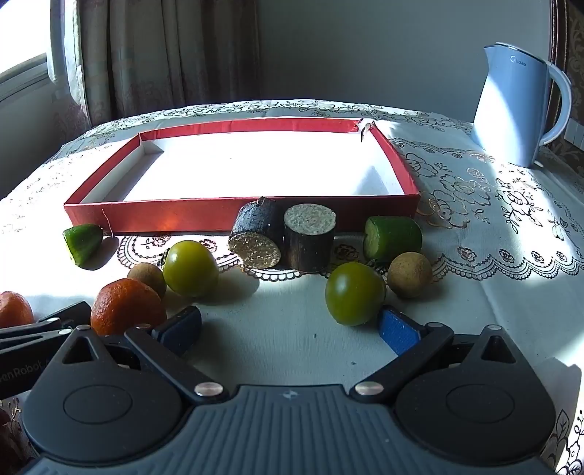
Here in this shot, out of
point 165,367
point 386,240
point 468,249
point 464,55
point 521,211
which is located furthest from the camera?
point 464,55

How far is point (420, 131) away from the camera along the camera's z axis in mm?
417

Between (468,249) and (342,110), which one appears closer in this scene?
(468,249)

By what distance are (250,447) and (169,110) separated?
2.165 ft

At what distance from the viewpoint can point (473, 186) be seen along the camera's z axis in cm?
27.6

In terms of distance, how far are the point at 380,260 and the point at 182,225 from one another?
0.485 feet

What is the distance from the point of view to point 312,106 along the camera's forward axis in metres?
0.505

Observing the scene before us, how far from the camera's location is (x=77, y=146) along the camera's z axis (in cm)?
42.2

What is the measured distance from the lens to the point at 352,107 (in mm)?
509

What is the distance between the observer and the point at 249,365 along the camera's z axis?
13.1 centimetres

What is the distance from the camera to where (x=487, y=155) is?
1.215 ft

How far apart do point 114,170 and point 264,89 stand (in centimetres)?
109.3

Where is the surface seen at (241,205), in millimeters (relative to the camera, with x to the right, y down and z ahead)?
(-33, -26, 187)

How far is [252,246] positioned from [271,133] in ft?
0.716

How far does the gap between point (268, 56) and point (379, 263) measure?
1.237 meters

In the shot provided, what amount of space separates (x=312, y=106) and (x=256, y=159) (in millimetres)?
287

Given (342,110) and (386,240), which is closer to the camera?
(386,240)

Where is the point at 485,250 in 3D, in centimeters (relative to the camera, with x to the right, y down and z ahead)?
(17.0, 0.6, 19.3)

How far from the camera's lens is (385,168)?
268 millimetres

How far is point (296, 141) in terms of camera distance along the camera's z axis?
333mm

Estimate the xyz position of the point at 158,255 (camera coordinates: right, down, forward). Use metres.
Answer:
(-0.099, 0.009, 0.191)

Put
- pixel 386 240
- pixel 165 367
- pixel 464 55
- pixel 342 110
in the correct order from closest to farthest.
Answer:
pixel 165 367 < pixel 386 240 < pixel 342 110 < pixel 464 55

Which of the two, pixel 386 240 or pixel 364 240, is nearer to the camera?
pixel 386 240
